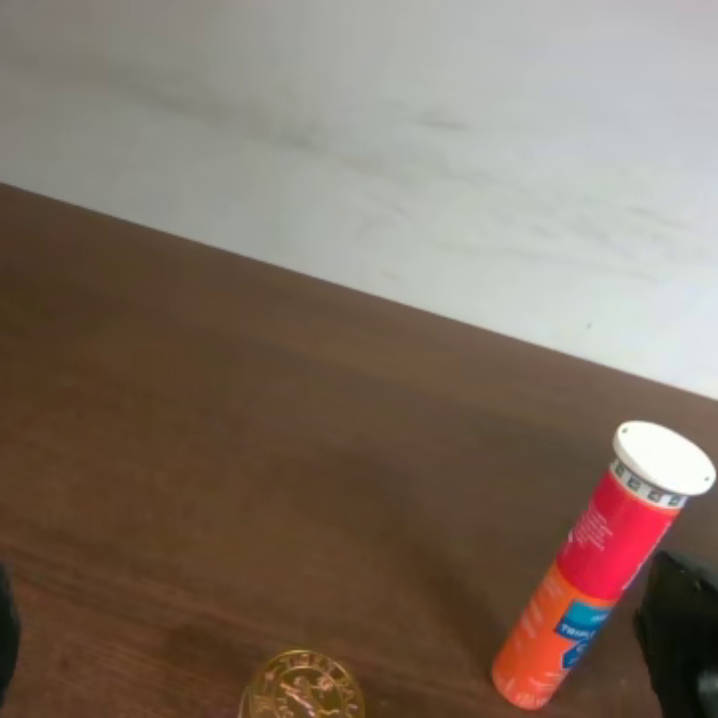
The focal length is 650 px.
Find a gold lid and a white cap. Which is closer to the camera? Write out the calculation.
Gold lid: at (304, 687), depth: about 26.1 cm
White cap: at (659, 455), depth: about 21.4 cm
Comparison: 21.4 < 26.1
Closer to the camera: white cap
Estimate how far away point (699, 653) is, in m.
0.081
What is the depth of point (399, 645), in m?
0.294
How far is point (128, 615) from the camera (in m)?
0.276
